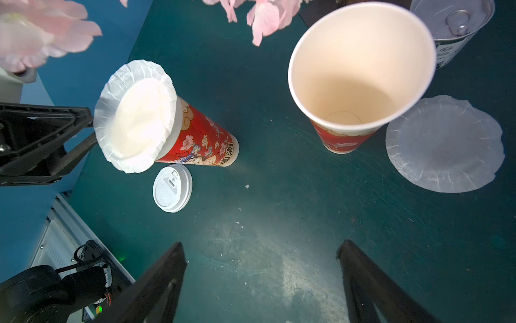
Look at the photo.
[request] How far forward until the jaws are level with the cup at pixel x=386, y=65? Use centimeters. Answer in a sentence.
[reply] The forward distance from the fingertips along the tool axis to the cup at pixel x=386, y=65 is 9.3 centimetres.
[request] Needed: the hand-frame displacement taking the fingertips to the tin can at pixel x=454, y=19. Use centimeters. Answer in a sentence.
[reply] My fingers reach the tin can at pixel x=454, y=19 once I move 22.0 centimetres right, 12.5 centimetres up and 18.4 centimetres forward.
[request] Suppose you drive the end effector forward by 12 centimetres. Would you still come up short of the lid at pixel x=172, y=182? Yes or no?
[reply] yes
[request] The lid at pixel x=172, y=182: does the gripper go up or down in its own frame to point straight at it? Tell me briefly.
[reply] It's down in the gripper's frame.
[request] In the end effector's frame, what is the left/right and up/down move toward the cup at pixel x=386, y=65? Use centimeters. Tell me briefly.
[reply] The gripper should go 9.9 centimetres right and 8.4 centimetres up.
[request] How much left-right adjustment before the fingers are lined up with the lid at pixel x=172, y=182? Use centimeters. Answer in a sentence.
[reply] The lateral offset of the lid at pixel x=172, y=182 from the gripper fingertips is 16.9 centimetres left.
